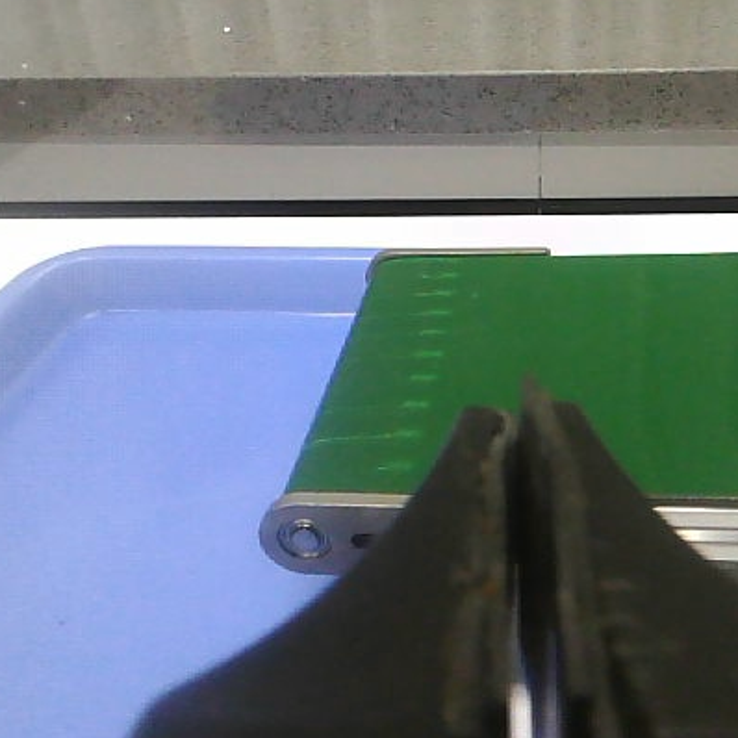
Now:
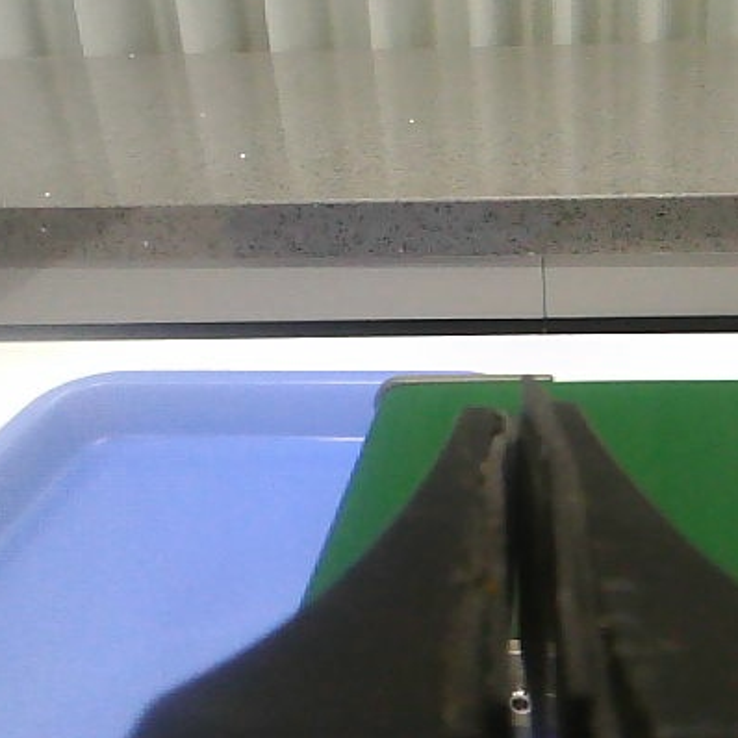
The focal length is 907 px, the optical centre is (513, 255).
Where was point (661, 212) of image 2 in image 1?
[660, 87]
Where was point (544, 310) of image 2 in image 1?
[539, 191]
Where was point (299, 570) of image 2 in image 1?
[293, 438]
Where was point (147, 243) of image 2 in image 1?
[130, 118]
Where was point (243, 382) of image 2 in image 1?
[233, 258]
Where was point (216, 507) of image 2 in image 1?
[208, 379]
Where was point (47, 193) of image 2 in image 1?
[23, 65]
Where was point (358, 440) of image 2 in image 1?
[350, 315]
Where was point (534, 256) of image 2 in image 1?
[530, 134]
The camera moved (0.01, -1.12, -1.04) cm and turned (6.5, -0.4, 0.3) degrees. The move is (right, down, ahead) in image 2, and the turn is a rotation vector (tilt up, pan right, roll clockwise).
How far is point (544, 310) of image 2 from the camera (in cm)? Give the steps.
Same point in image 1: (539, 191)
Lens distortion: small
Without the rotation = (539, 191) rotated by (-6.5, 0.4, -0.3) degrees = (545, 294)
Disparity in y = 294 - 310 = -16 px
Pixels from centre = 294 - 255 = 39 px
Depth = (focal length × move down - pixels from centre × move ahead) / disparity = (907 × (-1.12) - 39 × (-1.04)) / (-16) = (-1015.84 - (-40.56)) / (-16) = -975.28 / (-16) = 61.0 cm
